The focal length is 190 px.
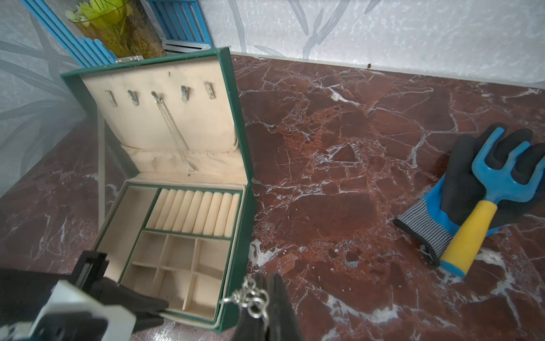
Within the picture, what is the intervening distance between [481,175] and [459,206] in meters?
0.053

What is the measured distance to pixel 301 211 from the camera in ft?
1.051

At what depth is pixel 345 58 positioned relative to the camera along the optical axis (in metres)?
0.497

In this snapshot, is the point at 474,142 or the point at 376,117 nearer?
the point at 474,142

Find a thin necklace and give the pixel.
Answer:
(174, 133)

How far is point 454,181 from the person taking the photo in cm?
27.7

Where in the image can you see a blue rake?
(498,180)

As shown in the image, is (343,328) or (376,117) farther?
(376,117)

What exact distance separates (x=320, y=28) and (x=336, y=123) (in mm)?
248

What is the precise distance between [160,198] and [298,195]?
8.98 inches

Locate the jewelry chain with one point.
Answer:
[246, 296]

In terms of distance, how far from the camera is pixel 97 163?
0.466m

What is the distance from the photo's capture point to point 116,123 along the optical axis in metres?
0.286

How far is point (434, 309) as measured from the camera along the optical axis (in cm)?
23.4

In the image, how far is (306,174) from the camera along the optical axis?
35.1 cm

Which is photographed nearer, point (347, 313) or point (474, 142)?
point (347, 313)

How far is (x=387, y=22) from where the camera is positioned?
0.407m

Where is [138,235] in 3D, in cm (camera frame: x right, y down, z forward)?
(-18.9, 8.7, 28.4)

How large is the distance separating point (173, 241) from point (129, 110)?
0.608 ft

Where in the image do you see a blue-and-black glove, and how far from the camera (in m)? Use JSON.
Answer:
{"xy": [460, 206], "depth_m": 0.267}

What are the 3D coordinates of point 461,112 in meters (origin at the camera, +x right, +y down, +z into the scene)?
(0.362, -0.104, 0.354)
